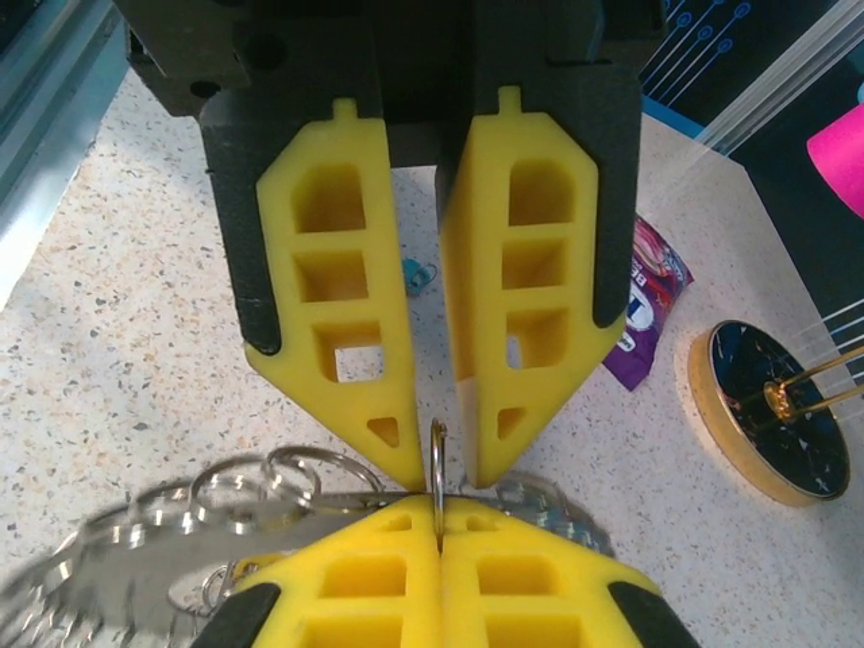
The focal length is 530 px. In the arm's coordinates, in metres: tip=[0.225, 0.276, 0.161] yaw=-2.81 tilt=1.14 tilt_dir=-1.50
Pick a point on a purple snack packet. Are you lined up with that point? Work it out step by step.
Purple snack packet: at (662, 276)
Where the gripper would land if it went straight down: (256, 618)
Error right in the image: about 0.263 m
Error up in the image: about 0.248 m
Image right, in the arm's axes = (cos(yaw), sin(yaw)) = (cos(-2.81), sin(-2.81)) = (-0.946, -0.326)
Image up, in the arm's axes = (-sin(yaw), cos(yaw)) = (0.326, -0.946)
Move = error right * image right + error up * image up = 0.263 * (-0.946, -0.326) + 0.248 * (0.326, -0.946) = (-0.168, -0.320) m
Goal = tip + move = (0.225, 0.276) + (-0.168, -0.320) = (0.057, -0.044) m
Distance to move = sqrt((-0.168)^2 + (-0.320)^2) = 0.361 m
Lined up (within 0.02 m)? 0.361 >= 0.02, so no
